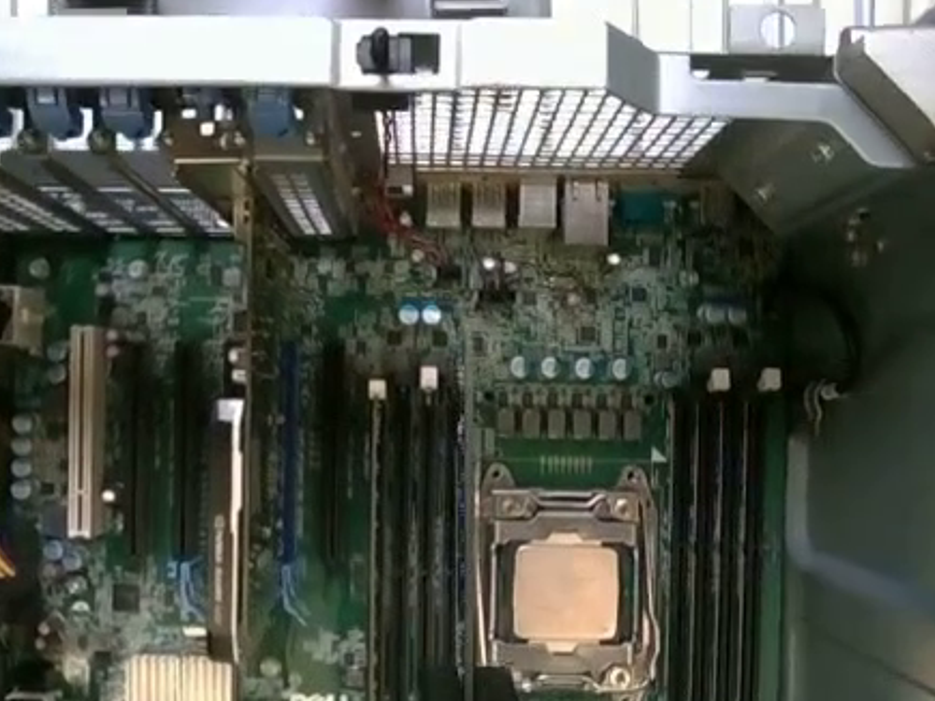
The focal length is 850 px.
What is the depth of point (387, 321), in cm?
35.2
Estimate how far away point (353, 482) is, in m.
0.35
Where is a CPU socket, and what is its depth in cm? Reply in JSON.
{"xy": [566, 573], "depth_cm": 34.5}
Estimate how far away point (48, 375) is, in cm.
34.8
